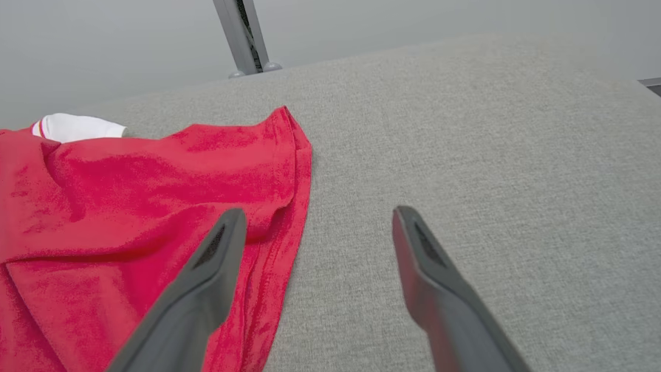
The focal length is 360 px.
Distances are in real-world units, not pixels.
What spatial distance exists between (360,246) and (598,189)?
0.518 ft

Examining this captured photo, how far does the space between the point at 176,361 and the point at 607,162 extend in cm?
29.4

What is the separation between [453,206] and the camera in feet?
0.801

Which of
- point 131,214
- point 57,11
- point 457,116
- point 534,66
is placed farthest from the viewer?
point 57,11

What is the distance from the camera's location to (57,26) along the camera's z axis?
59.0cm

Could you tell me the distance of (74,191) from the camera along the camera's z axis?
270 millimetres

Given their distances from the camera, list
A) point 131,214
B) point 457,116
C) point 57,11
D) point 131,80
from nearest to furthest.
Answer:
point 131,214 → point 457,116 → point 57,11 → point 131,80

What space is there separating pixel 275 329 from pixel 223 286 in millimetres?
129

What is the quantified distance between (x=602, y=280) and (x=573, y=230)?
1.24 inches

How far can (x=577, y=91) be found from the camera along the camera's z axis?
32.1 cm

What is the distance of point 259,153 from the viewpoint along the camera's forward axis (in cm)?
27.8

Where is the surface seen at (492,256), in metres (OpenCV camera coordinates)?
(0.093, 0.040, 0.217)

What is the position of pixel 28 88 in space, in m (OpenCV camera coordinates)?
(-0.592, -0.189, 0.667)

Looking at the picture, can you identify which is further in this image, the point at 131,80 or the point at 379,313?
the point at 131,80

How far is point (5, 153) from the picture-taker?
0.893ft

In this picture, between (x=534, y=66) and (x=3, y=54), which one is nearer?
(x=534, y=66)

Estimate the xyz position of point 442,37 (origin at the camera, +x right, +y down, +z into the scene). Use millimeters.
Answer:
(214, -283, 685)

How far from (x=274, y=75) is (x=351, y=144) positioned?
166mm

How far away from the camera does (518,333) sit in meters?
0.190

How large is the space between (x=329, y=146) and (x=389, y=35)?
1.535 feet

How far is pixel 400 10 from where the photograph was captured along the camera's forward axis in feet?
2.107

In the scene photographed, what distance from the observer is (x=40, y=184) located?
25.3 cm

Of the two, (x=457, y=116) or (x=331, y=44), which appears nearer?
(x=457, y=116)
